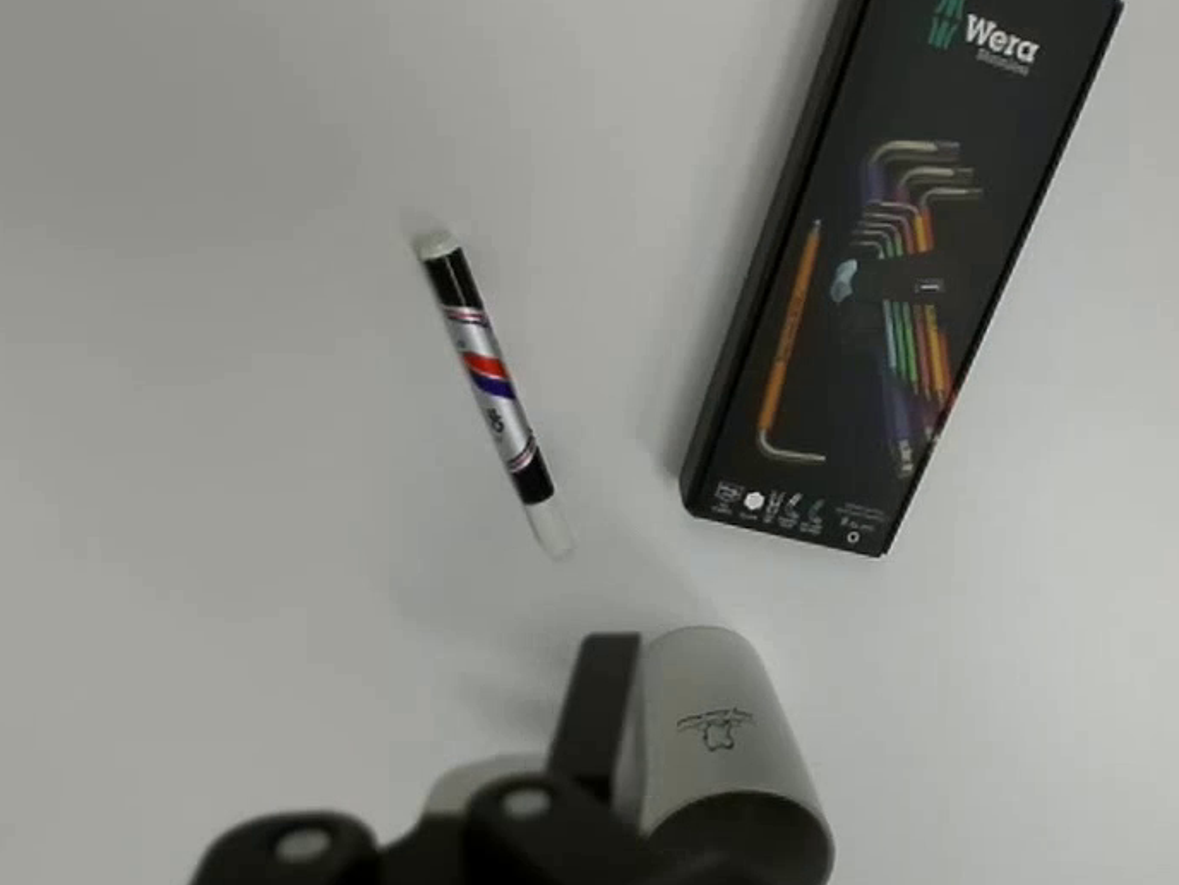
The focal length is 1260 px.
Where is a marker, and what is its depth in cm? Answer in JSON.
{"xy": [466, 323], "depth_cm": 49.8}
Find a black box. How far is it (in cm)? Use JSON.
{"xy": [970, 35], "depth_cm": 45.6}
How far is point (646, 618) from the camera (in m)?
0.595
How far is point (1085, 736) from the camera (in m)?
0.677
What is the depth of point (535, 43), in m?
0.464
